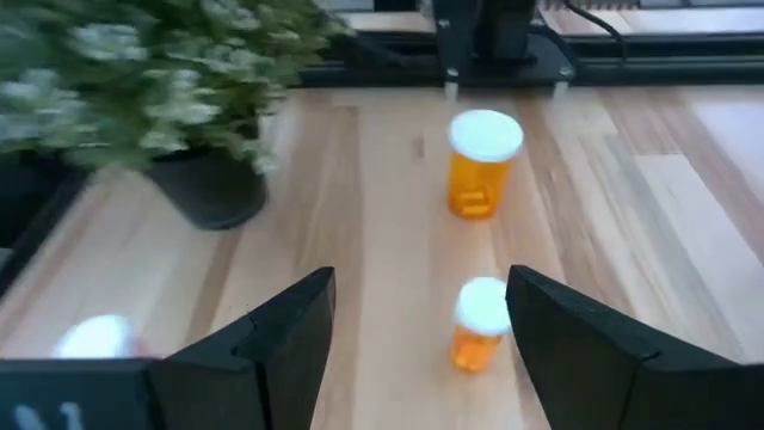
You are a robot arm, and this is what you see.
- how far do the fingers have to go forward to get to the white cap @ (480,323)
Use a full sentence.
- The forward distance from the fingertips along the tool axis to the white cap @ (480,323) is 47 millimetres.
- Side offset from my fingertips to the white cap @ (480,323)? Use a full sentence.
- The side offset from the fingertips to the white cap @ (480,323) works out to 30 millimetres right.
- Hand frame: the white cap @ (480,323)'s up/down offset from the tool axis? Use a full sentence.
- The TCP, moving up or down in the tool frame to center on the white cap @ (480,323), needs to go 47 millimetres down.
